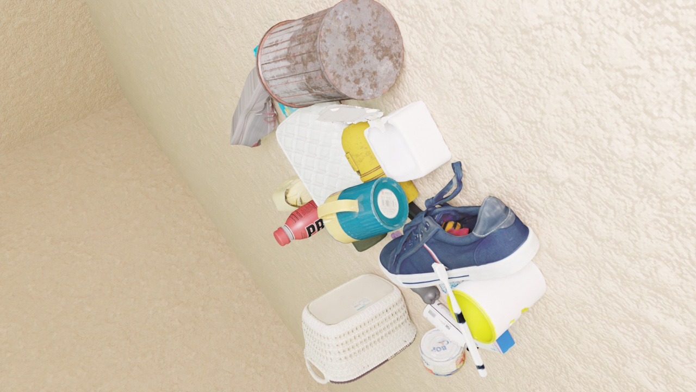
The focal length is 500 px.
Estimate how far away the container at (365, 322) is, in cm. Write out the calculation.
Opposite edges: (303, 357), (406, 306)
True size parallel to the image plane ~ 25.0 cm
Apparent size = sqrt((406 - 303)**2 + (357 - 306)**2) = 115 px
Distance = focal length * true size / apparent size = 500 * 25.0 / 115 = 108.7 cm
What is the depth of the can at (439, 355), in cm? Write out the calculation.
Opposite edges: (421, 339), (461, 367)
True size parallel to the image plane ~ 9.5 cm
Apparent size = sqrt((461 - 421)**2 + (367 - 339)**2) = 49 px
Distance = focal length * true size / apparent size = 500 * 9.5 / 49 = 96.9 cm
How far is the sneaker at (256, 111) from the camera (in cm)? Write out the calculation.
Opposite edges: (257, 67), (230, 142)
True size parallel to the image plane ~ 17.6 cm
Apparent size = sqrt((257 - 230)**2 + (142 - 67)**2) = 80 px
Distance = focal length * true size / apparent size = 500 * 17.6 / 80 = 110.0 cm
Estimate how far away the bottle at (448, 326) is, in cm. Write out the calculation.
Opposite edges: (426, 305), (467, 347)
True size parallel to the image plane ~ 10.7 cm
Apparent size = sqrt((467 - 426)**2 + (347 - 305)**2) = 59 px
Distance = focal length * true size / apparent size = 500 * 10.7 / 59 = 90.7 cm
